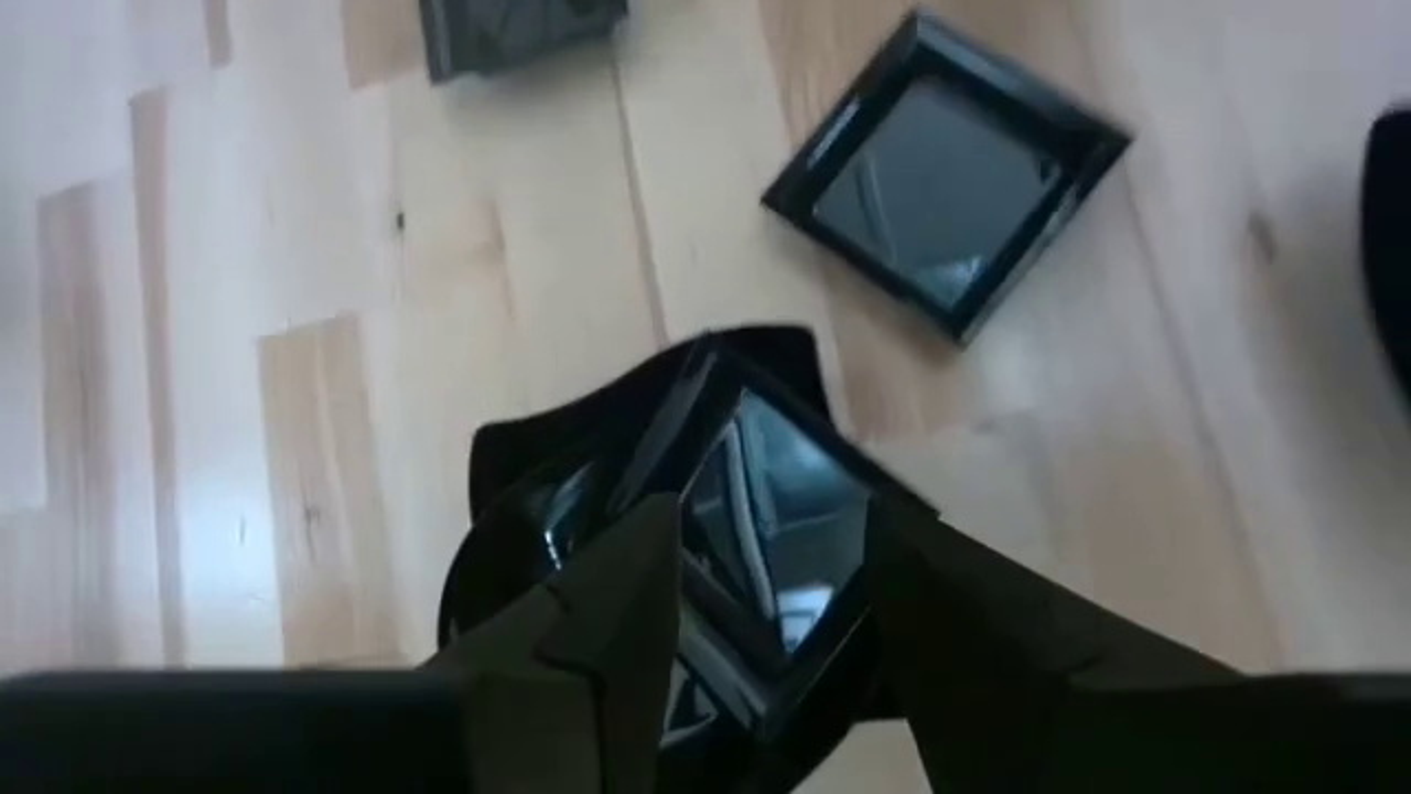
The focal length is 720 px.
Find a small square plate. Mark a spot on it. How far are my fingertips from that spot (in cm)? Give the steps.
Where the fingertips would meet: pixel (777, 521), depth ≈ 10.9 cm
Small square plate: pixel (953, 164), depth ≈ 17.7 cm
Forward = object depth − fingertip depth = 17.7 − 10.9 = 6.8 cm
Right of the fingertips ≈ 5.1 cm
Down from the fingertips ≈ -7.7 cm
Total distance = √(forward² + right² + down²) = √(6.8² + 5.1² + (-7.7)²) = 11.5 cm
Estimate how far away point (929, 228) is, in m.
0.177
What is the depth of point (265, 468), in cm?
22.0
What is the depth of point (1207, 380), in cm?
16.6
